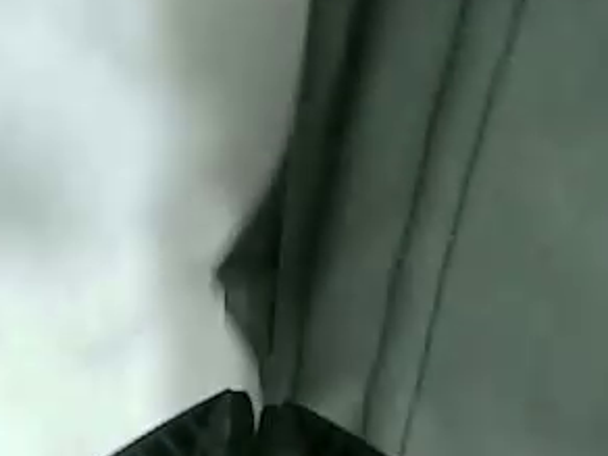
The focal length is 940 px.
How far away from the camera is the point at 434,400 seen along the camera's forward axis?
6.21 inches

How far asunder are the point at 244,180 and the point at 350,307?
27 mm

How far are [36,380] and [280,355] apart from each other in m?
0.047

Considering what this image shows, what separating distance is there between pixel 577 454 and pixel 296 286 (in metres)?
0.057

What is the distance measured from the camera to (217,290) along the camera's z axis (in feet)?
0.534

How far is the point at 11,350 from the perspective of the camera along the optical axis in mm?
169

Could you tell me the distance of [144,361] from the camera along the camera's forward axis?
16.9 centimetres

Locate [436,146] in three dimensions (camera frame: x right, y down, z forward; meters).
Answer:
(0.020, -0.012, 0.144)

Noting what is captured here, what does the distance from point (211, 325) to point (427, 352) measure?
3.9cm

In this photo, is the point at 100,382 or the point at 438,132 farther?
the point at 100,382

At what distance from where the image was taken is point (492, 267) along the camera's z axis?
149 millimetres

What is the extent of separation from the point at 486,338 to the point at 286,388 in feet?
0.115

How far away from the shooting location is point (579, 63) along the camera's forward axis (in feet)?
0.453

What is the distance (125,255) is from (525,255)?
0.067 meters

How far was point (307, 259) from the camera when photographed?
0.153 m

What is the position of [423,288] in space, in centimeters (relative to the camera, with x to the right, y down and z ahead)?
(1.9, 1.0, 15.1)

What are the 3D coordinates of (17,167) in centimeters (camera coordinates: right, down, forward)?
(-4.7, -1.0, 15.5)

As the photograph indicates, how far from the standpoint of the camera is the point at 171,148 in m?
0.153

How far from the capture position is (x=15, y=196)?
0.157m
